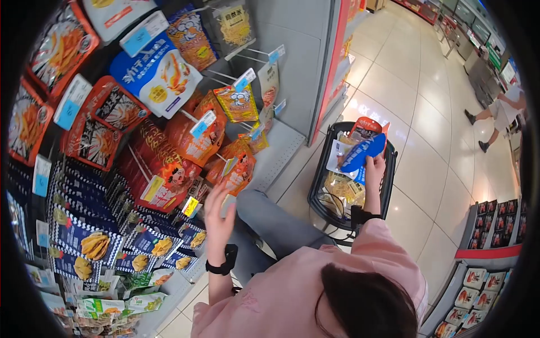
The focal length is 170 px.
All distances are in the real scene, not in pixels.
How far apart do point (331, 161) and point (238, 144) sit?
1.434 ft

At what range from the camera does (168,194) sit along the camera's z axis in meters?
0.557

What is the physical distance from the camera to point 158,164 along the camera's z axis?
48.4 cm

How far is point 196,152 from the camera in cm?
58.9

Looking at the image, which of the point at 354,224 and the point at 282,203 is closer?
the point at 354,224

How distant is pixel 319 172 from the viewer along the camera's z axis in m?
0.706

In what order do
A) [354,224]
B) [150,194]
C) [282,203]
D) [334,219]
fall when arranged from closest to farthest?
1. [150,194]
2. [354,224]
3. [334,219]
4. [282,203]

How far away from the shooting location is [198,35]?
0.373 m

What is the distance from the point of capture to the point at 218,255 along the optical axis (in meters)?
0.332

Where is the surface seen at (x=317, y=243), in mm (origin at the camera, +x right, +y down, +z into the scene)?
(156, 259, 508)

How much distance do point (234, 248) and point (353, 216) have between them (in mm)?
340

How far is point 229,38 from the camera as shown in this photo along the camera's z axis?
0.436 m

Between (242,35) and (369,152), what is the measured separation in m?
0.553

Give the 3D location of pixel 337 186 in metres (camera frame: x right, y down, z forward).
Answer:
(0.295, 0.099, 0.712)

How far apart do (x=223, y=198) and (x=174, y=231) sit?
1.375 feet

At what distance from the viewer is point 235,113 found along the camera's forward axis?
704 mm

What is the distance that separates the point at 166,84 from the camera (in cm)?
36.8

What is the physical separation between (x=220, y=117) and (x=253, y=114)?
5.59 inches

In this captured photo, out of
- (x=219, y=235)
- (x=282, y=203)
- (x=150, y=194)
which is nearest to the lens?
(x=219, y=235)

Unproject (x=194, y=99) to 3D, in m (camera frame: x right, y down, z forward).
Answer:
(-0.297, -0.256, 0.604)

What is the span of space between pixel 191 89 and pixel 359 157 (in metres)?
0.535

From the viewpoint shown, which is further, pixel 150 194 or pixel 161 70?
pixel 150 194
